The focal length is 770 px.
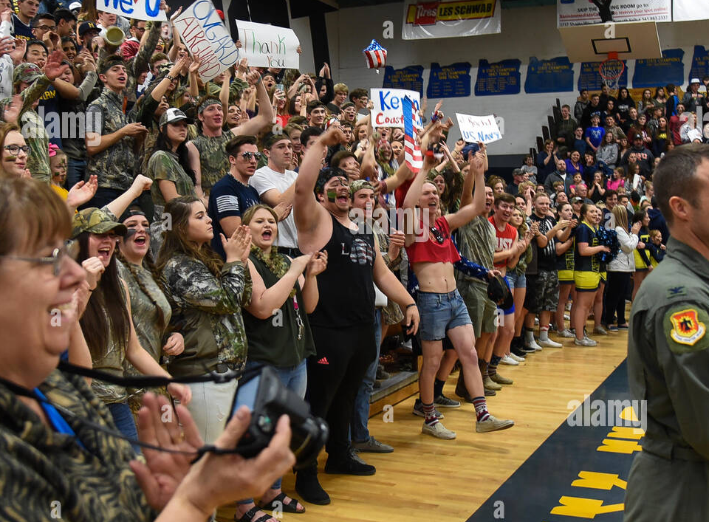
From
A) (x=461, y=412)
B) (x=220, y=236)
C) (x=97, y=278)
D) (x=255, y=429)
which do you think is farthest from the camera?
(x=461, y=412)

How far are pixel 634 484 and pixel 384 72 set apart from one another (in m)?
19.7

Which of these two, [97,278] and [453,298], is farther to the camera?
[453,298]

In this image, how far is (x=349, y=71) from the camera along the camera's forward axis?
21485mm

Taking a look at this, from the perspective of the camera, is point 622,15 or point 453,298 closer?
point 453,298

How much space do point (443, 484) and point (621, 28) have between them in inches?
526

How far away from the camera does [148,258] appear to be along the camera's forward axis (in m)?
4.34

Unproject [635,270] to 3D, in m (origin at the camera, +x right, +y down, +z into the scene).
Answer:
(3.94, 0.13, 10.69)

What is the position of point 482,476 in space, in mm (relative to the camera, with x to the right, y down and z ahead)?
(784, 1318, 4699)

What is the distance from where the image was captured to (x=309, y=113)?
7.97m

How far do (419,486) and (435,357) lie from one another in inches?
53.9

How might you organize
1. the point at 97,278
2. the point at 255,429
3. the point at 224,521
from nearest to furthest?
the point at 255,429, the point at 97,278, the point at 224,521

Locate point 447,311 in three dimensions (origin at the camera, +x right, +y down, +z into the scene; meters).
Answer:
(0.69, 0.37, 5.68)

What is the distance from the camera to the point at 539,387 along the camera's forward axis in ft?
23.1

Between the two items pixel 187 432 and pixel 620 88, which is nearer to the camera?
pixel 187 432

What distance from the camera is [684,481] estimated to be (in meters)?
2.00

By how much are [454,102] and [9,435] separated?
793 inches

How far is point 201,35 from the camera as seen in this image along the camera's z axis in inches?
258

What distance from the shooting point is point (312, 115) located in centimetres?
778

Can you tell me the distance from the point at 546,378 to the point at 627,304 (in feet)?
21.4

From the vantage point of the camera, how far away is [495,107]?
2019 centimetres

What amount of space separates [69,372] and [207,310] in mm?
2414

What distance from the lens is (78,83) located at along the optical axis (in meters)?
6.54
